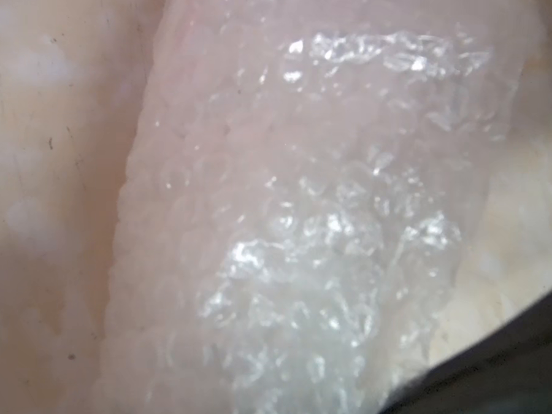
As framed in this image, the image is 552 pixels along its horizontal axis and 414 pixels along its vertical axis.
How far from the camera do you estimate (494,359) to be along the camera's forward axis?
0.100 meters

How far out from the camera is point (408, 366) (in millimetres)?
104

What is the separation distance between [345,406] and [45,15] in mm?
155

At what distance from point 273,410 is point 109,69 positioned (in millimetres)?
127

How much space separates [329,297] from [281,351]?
1.6 centimetres

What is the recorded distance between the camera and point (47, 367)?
0.380 ft

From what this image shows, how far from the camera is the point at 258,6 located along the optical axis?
98 mm

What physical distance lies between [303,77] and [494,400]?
75 millimetres

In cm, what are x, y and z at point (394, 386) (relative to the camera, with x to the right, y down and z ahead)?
(2.7, 4.0, 10.2)

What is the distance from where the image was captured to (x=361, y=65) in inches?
3.82

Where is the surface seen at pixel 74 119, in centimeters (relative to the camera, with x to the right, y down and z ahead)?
(-7.2, -2.9, 13.9)

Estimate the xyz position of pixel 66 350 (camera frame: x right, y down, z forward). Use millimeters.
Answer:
(-66, 42, 120)

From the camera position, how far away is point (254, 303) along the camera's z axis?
0.282ft

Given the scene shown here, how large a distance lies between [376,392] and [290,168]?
0.052 metres

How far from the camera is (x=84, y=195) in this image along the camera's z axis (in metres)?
0.134

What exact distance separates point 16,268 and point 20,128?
45 millimetres

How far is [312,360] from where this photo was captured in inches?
3.48

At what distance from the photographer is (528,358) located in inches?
3.77
